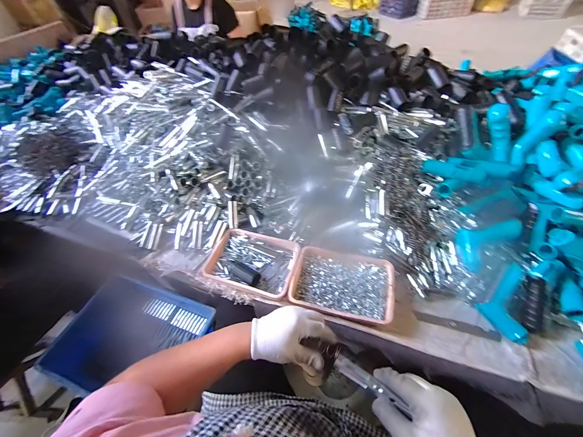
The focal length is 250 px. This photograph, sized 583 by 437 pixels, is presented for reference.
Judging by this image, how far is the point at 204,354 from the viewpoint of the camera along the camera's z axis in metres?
0.355

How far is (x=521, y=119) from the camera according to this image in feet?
1.930

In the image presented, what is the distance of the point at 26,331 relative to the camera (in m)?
0.781

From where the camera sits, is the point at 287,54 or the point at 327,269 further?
the point at 287,54

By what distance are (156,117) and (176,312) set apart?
60.1 centimetres

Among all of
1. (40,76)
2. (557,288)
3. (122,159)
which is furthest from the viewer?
(40,76)

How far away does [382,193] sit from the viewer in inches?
22.93

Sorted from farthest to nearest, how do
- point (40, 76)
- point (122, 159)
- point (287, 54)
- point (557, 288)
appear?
1. point (40, 76)
2. point (122, 159)
3. point (287, 54)
4. point (557, 288)

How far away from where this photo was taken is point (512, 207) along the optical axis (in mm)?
529

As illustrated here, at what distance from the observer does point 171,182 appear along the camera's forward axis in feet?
2.182

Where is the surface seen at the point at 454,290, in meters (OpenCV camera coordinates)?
(0.339, 0.149, 0.512)

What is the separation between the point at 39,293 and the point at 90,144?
0.503 metres

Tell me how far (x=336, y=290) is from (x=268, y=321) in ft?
0.635

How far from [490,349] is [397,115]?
53.2 centimetres

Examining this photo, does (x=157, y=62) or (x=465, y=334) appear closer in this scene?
(x=465, y=334)

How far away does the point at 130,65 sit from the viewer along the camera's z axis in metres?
0.829

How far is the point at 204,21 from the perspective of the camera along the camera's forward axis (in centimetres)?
155.1

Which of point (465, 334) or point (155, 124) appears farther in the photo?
point (155, 124)

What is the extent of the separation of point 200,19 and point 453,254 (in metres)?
1.930

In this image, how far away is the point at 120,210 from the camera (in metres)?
0.718

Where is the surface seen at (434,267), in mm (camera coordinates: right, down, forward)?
(308, 106, 531)

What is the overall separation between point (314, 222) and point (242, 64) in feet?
1.569

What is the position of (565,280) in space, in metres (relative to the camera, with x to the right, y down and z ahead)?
(0.505, 0.115, 0.455)
